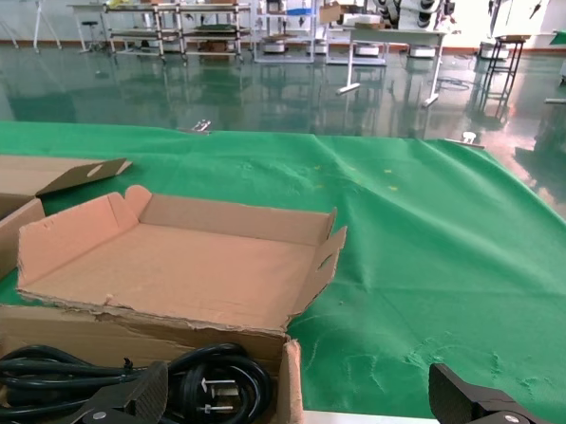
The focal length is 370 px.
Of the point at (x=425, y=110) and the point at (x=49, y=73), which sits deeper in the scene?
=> the point at (x=49, y=73)
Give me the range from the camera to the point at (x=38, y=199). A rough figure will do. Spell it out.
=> sixteen inches
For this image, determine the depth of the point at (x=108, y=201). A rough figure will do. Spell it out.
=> sixteen inches
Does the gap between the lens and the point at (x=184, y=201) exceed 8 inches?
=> yep
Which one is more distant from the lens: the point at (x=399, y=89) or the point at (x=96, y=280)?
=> the point at (x=399, y=89)
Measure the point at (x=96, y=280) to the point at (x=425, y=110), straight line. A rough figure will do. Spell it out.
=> one hundred twenty-three inches
